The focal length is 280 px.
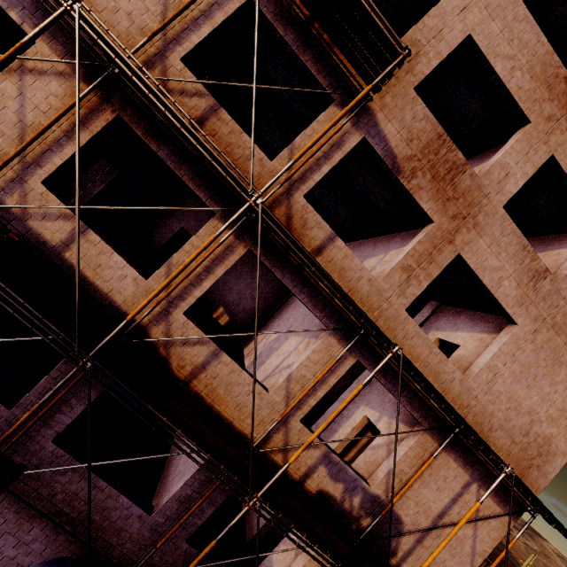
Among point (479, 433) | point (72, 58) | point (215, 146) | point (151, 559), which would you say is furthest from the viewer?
point (479, 433)

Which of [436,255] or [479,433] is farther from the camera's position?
[479,433]

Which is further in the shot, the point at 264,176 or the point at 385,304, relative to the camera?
the point at 385,304

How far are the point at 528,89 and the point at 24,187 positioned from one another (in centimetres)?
1269

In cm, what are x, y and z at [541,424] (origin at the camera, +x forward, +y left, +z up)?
(855, -779, -426)

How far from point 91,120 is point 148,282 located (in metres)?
3.61

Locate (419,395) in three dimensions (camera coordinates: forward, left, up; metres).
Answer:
(7.52, -3.61, -2.97)

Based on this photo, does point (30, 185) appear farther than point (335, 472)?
No

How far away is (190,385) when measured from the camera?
6.76m

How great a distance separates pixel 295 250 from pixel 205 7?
19.5 feet

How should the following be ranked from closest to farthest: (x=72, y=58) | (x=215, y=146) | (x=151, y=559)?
(x=215, y=146) → (x=72, y=58) → (x=151, y=559)

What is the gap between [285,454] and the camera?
7262 millimetres

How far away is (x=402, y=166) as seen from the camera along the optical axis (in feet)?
23.9

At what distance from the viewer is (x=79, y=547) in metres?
6.57

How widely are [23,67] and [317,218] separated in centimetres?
687

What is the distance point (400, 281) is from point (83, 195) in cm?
955

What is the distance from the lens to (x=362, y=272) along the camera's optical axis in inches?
287

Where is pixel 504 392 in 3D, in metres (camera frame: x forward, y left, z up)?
(8.25, -6.43, -3.16)

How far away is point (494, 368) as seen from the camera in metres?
8.14

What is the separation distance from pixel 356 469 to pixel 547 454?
5802mm

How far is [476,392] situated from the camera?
809 cm

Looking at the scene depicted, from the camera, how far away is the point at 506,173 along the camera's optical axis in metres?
7.80

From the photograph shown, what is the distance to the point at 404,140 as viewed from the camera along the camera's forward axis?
7.25 m
